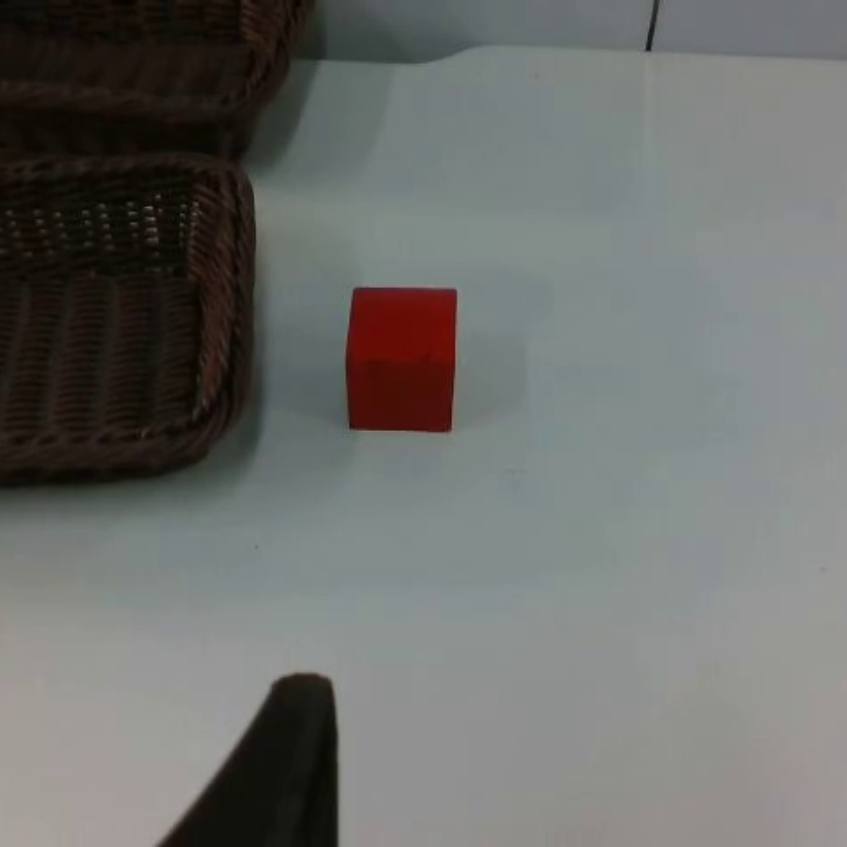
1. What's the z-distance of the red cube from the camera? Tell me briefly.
The depth is 18.7in.
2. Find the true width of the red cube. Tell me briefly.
roughly 1.9in
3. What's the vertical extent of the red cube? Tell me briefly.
Its top is 2.1in up.
